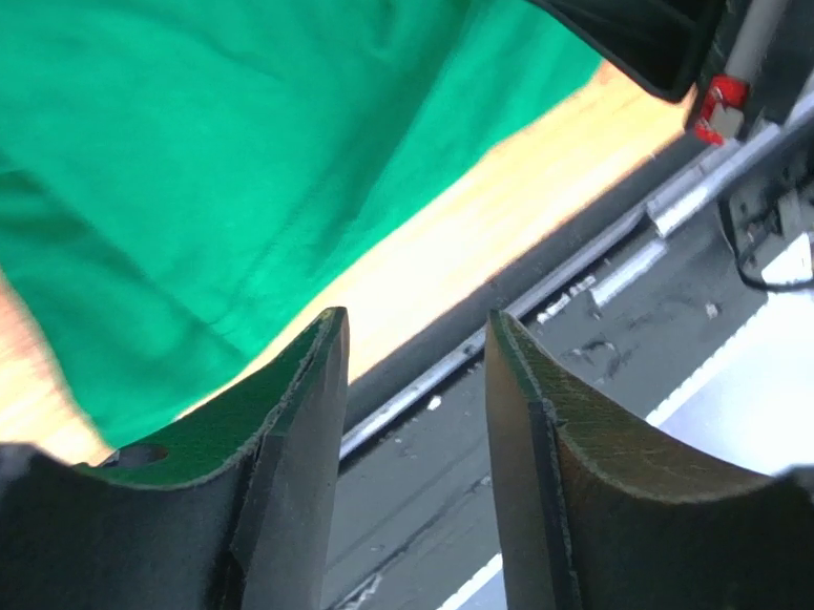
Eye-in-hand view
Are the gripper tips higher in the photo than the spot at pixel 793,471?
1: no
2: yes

2

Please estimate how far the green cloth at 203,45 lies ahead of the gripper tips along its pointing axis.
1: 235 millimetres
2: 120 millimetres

2

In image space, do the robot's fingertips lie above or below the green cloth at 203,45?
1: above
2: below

2

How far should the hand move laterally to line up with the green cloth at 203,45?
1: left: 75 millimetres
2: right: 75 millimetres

1

